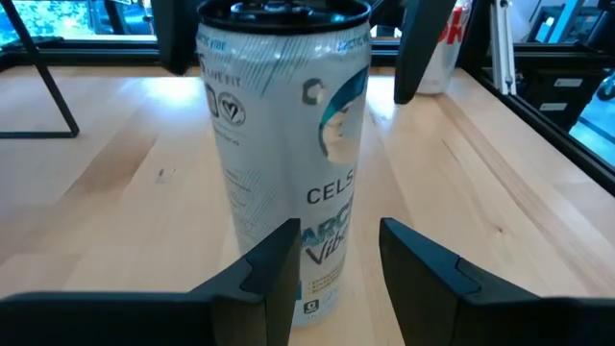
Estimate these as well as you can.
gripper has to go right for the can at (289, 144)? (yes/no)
no
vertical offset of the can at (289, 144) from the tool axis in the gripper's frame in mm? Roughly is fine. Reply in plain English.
A correction of 31 mm up.
